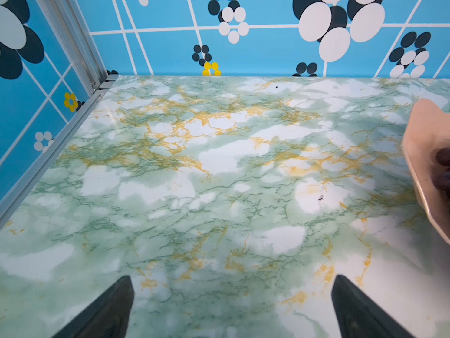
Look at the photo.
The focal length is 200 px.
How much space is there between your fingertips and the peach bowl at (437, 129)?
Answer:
270 mm
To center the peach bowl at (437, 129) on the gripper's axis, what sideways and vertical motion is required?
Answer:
right by 224 mm and up by 24 mm
